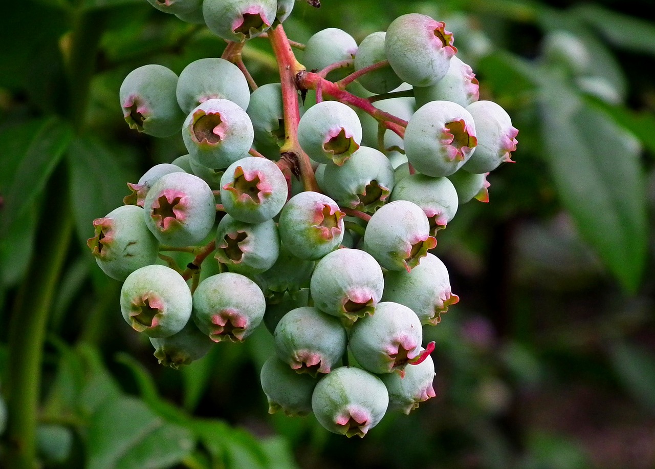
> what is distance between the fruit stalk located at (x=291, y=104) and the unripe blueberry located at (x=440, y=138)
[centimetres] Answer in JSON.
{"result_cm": 2.1}
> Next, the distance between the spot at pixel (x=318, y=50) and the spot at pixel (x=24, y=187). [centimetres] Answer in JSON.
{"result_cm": 6.6}
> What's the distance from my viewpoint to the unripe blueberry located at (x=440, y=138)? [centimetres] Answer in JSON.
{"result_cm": 13.7}
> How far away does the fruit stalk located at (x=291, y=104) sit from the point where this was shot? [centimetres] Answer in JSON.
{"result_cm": 14.1}
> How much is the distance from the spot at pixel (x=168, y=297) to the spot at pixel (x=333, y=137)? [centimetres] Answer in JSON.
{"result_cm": 2.9}
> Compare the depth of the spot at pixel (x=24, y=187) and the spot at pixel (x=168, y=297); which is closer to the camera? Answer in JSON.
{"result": "spot at pixel (x=168, y=297)"}
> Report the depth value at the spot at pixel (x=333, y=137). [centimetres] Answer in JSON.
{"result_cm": 13.5}
